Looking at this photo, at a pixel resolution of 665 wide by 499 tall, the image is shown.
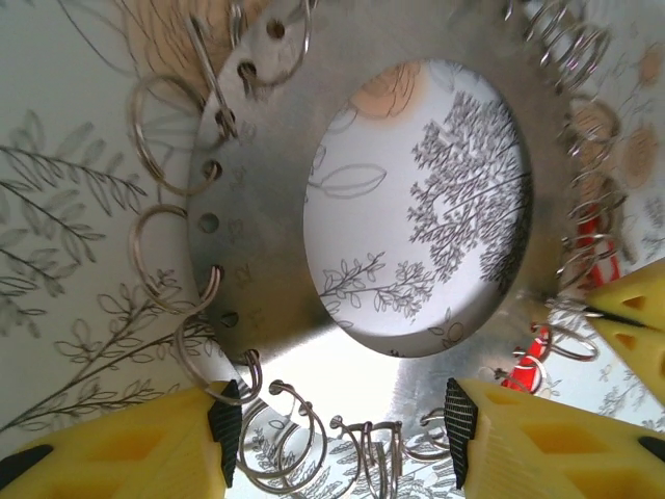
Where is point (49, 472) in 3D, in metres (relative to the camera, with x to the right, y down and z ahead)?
(-0.042, 0.032, 0.058)

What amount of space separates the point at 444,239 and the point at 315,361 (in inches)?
2.20

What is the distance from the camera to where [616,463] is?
58mm

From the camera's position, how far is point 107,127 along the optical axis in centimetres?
7.9

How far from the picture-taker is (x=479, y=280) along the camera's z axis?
0.467 ft

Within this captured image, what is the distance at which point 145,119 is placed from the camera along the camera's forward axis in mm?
82

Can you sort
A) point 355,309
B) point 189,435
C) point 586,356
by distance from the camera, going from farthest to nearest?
point 586,356 → point 355,309 → point 189,435

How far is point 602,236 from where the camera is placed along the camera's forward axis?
6.94 inches

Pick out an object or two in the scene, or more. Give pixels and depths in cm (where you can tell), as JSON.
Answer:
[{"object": "keyring", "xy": [214, 284]}, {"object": "red key", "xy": [596, 273], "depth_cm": 18.0}]

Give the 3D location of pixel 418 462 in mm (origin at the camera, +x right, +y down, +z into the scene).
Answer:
(30, 76, 144)

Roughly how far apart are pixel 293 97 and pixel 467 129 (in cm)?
5.9

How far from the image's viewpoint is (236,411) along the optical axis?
3.61 inches

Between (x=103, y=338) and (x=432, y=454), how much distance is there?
0.119m

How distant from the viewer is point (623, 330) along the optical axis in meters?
0.136

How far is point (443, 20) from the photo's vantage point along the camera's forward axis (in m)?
0.114

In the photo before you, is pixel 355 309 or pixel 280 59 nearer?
pixel 280 59

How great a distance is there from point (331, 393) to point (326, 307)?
27mm

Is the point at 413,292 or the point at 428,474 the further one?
the point at 428,474
